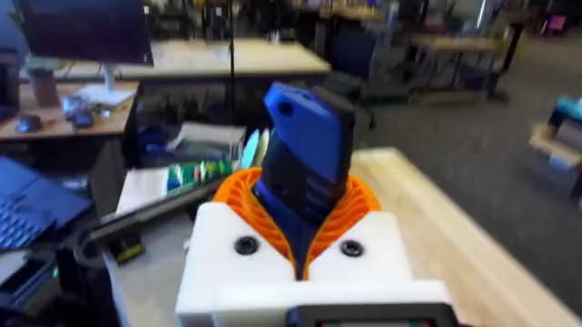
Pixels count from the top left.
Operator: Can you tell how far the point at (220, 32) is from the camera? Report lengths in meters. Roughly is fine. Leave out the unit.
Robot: 2.9
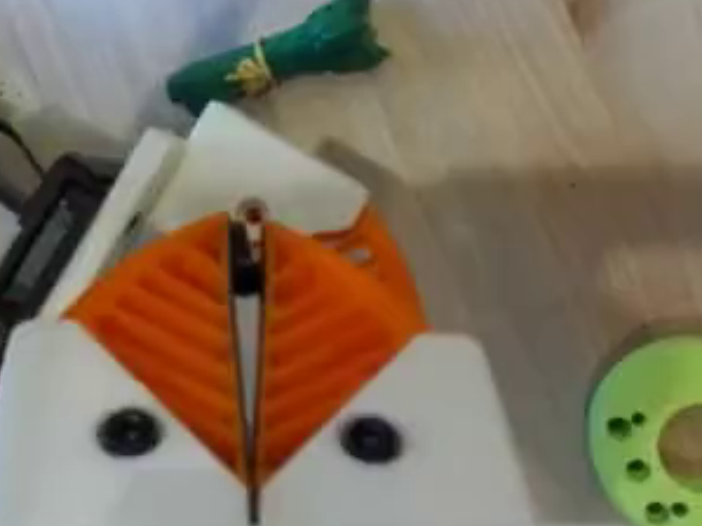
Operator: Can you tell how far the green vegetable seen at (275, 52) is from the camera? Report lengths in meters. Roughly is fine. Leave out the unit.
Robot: 0.4
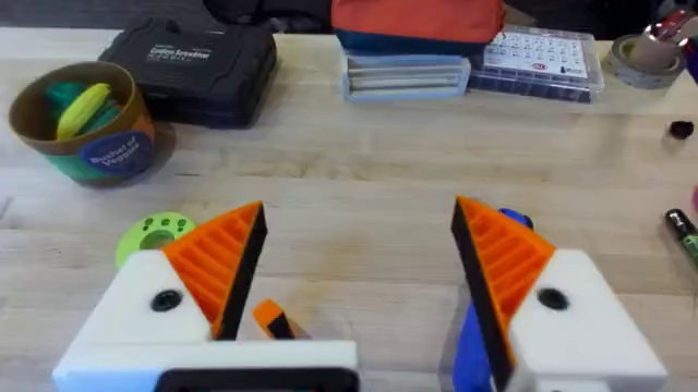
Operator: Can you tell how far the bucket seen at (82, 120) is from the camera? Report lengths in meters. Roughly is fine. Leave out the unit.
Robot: 0.5
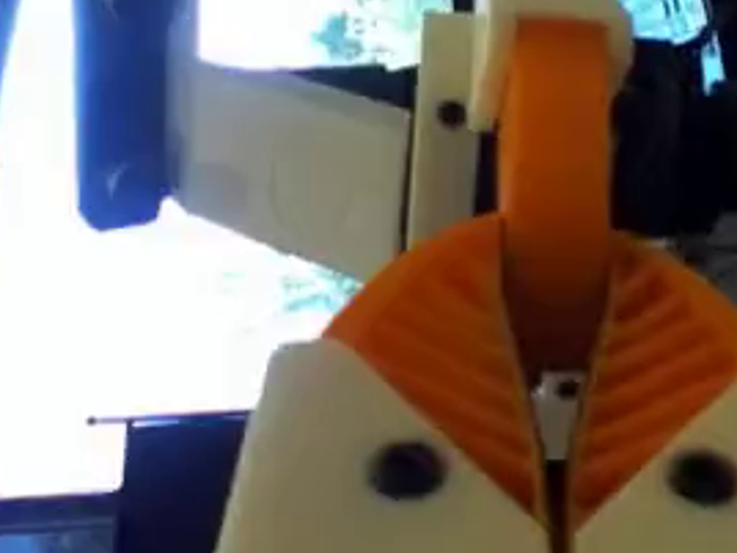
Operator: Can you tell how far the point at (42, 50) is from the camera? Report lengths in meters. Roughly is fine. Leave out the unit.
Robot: 3.0
